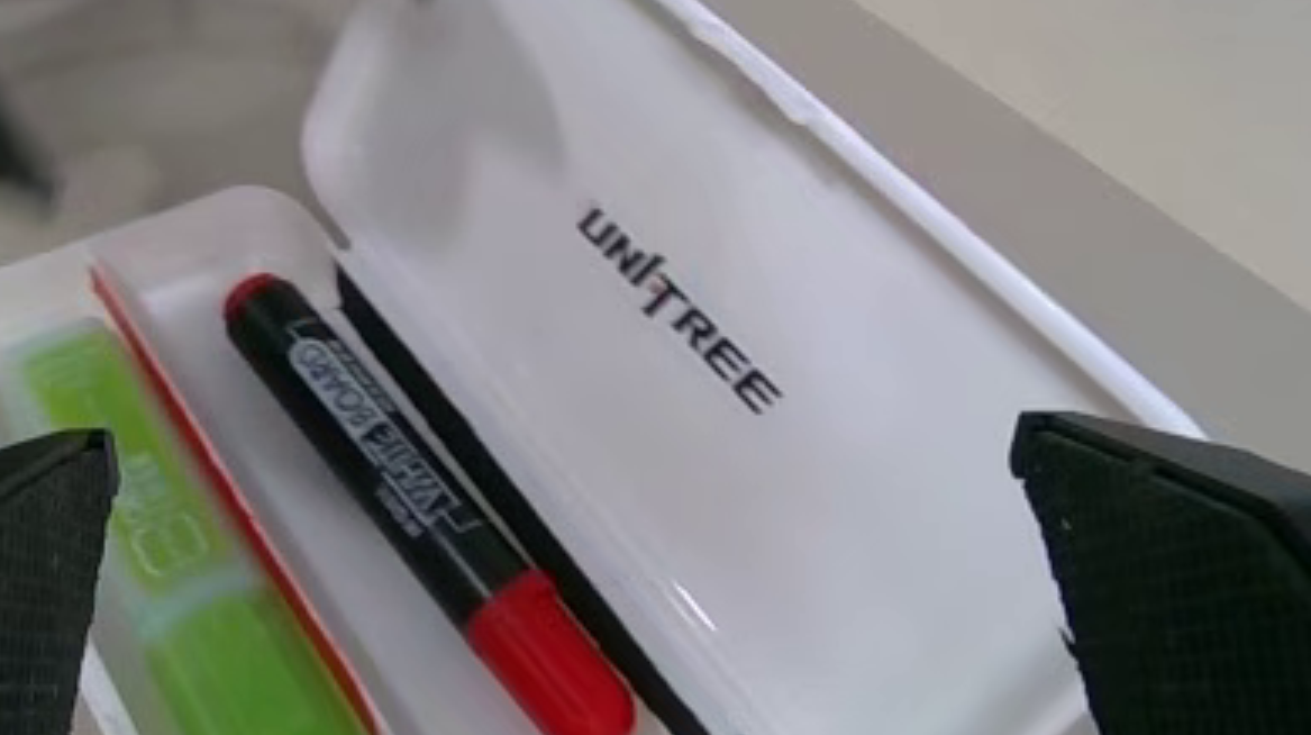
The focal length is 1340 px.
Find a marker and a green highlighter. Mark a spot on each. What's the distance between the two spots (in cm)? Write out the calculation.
Marker: pixel (493, 595), depth ≈ 23.8 cm
Green highlighter: pixel (247, 682), depth ≈ 22.6 cm
Difference in the image plane ≈ 4.4 cm
Depth difference = 23.8 − 22.6 = 1.2 cm
Total distance = √(difference in the image plane² + depth difference²) = √(4.4² + 1.2²) = 4.6 cm
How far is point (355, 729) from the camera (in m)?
0.226
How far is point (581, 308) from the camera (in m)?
0.264
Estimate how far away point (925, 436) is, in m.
0.217
